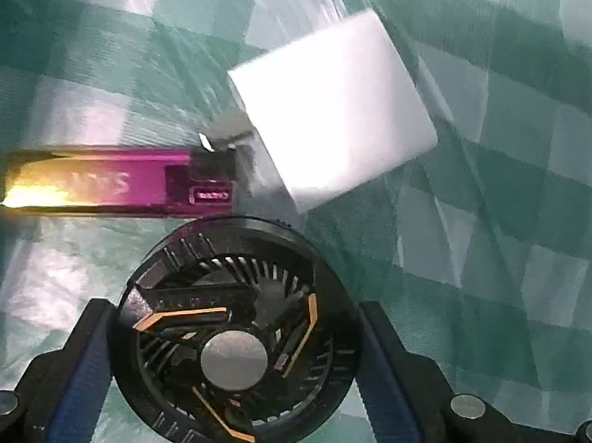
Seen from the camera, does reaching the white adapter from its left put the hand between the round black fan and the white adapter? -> yes
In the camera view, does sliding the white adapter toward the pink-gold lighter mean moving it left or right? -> left
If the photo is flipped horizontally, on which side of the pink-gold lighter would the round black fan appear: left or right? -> left
